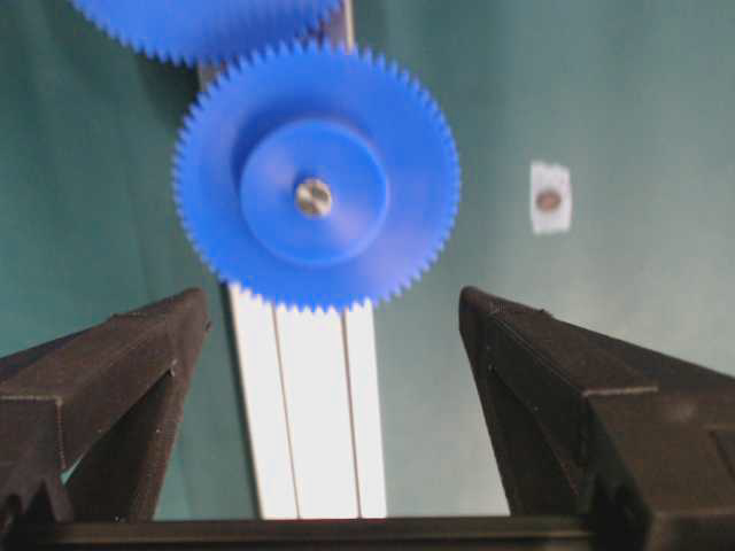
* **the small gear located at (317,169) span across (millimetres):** 101
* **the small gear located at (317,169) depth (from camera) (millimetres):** 247
